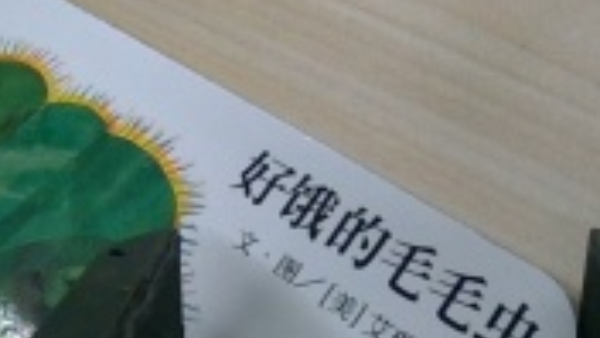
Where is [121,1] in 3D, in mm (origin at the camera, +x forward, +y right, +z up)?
(164, -38, 36)

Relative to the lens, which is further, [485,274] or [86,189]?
[86,189]

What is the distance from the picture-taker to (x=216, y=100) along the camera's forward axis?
0.419ft

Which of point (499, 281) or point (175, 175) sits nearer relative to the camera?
point (499, 281)

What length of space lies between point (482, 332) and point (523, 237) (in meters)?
0.023

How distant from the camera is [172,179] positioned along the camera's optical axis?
0.405 feet

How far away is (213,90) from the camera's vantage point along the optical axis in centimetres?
12.9

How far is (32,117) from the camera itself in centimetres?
13.6

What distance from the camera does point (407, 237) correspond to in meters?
0.108

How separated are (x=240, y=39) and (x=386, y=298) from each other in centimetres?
6.8

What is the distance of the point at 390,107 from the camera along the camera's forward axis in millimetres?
134

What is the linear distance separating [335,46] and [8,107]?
62 mm

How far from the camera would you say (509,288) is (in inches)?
3.96

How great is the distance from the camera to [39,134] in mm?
134

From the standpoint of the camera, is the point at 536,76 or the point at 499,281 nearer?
the point at 499,281

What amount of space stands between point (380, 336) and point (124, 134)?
0.058m

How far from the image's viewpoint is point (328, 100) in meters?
0.138

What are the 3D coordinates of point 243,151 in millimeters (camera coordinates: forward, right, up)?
(121, -9, 3)

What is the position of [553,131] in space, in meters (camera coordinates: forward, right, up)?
(0.123, 0.042, 0.006)

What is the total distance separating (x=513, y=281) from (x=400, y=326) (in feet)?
0.055

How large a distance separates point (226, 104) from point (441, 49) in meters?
0.041
